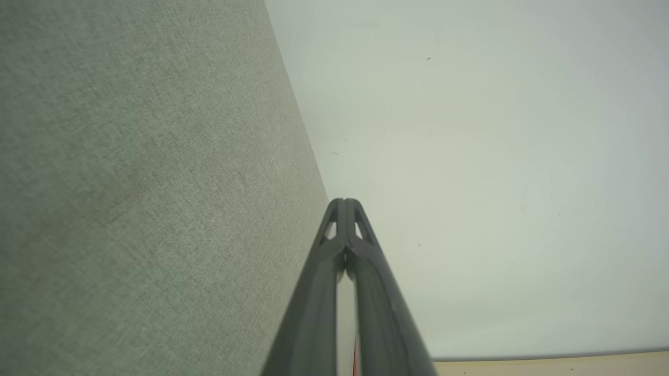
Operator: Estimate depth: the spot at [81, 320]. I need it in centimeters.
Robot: 10.3
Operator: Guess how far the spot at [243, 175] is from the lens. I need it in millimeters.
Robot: 218
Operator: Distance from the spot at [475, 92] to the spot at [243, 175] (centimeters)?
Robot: 55.0
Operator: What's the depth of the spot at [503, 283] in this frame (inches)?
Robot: 30.3
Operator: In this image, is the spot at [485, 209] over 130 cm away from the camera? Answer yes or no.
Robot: no
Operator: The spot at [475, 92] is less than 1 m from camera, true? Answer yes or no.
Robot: yes
